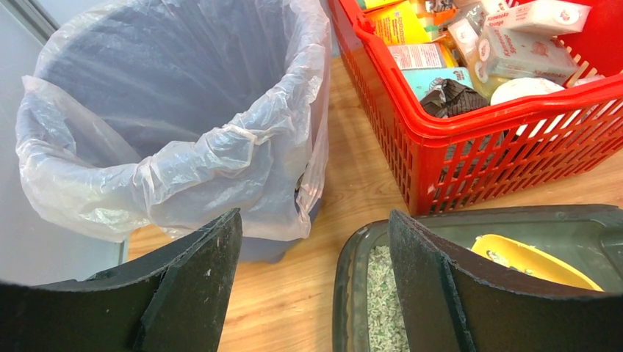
Which is closer to the hand's fingertips, the plastic bag near (172, 127) or the yellow scoop near (520, 257)?
=> yellow scoop
Must the jaws be moved left so they line up with the red basket near (461, 160)?
=> no
Along the direction of approach, how far does the red basket near (461, 160) lie ahead of the tips (mm)? No need to be exact.
=> 119
